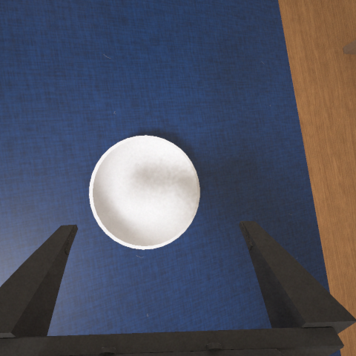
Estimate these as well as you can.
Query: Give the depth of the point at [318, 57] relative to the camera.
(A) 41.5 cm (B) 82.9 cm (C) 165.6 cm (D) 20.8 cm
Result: C
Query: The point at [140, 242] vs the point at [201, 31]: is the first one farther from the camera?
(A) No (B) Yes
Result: A
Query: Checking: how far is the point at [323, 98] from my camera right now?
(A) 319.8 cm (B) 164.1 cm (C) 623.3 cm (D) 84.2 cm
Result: B
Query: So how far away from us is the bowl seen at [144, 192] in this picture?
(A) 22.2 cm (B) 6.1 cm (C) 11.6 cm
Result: A
